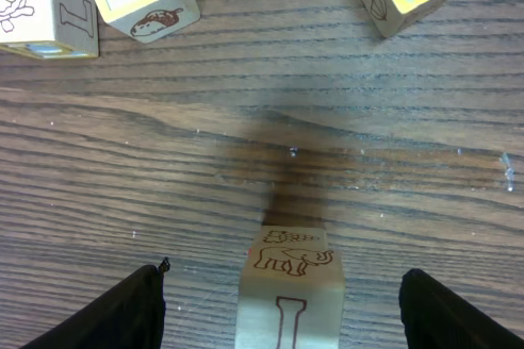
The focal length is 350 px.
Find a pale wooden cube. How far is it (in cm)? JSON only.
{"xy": [292, 283], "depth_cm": 9.5}
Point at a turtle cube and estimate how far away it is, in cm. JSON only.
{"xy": [36, 17], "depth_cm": 12.9}
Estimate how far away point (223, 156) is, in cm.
15.8
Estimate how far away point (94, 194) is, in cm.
16.3
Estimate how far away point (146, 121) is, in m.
0.159
